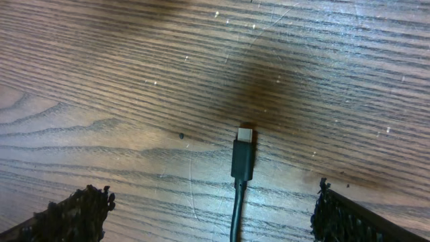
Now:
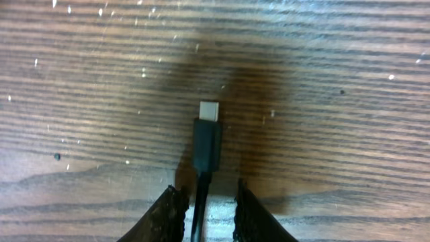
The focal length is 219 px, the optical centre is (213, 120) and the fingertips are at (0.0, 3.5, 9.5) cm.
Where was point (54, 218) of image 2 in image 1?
[163, 186]
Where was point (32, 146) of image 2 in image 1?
[162, 123]
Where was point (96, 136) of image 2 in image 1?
[220, 124]
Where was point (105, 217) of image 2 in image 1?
[207, 194]
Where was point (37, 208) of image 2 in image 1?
[150, 175]
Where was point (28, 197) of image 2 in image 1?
[145, 164]
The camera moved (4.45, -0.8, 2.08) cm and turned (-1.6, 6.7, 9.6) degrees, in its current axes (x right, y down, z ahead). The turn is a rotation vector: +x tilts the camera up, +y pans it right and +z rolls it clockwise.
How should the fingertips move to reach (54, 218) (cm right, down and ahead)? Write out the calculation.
Same point in image 1: (163, 186)
Lens distortion: small
Without the rotation = (163, 186) rotated by (1.6, -6.7, -9.6) degrees = (148, 191)
Disparity in x = 148 − 54 = 94 px
Pixels from centre = 148 − 213 = -65 px
Depth = (focal length × move right − pixels from centre × move ahead) ÷ disparity = (219 × 4.45 − (-65) × 2.08) ÷ 94 = (974.55 − (-135.2)) ÷ 94 = 1109.75 ÷ 94 = 11.8 cm
Right of the camera ≈ -8.7 cm
Down from the camera ≈ 5.4 cm
From the fingertips = (right, down, depth) − fingertips = (-8.7, 5.4, 11.8) − (0.0, 3.5, 9.5) = (-8.7, 1.9, 2.3) cm
Would the fingertips close on that exact spot? no
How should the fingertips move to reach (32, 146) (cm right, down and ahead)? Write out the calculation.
Same point in image 1: (162, 123)
Lens distortion: small
Without the rotation = (162, 123) rotated by (1.6, -6.7, -9.6) degrees = (135, 128)
Disparity in x = 135 − 32 = 103 px
Pixels from centre = 135 − 213 = -78 px
Depth = (focal length × move right − pixels from centre × move ahead) ÷ disparity = (219 × 4.45 − (-78) × 2.08) ÷ 103 = (974.55 − (-162.24)) ÷ 103 = 1136.79 ÷ 103 = 11.0 cm
Right of the camera = (x − centre x) × depth ÷ focal length = (32 − 213) × 11.0 ÷ 219 = -9.1 cm
Down from the camera = (y − centre y) × depth ÷ focal length = (146 − 120) × 11.0 ÷ 219 = 1.3 cm
From the fingertips = (right, down, depth) − fingertips = (-9.1, 1.3, 11.0) − (0.0, 3.5, 9.5) = (-9.1, -2.2, 1.5) cm
Would the fingertips close on that exact spot? no
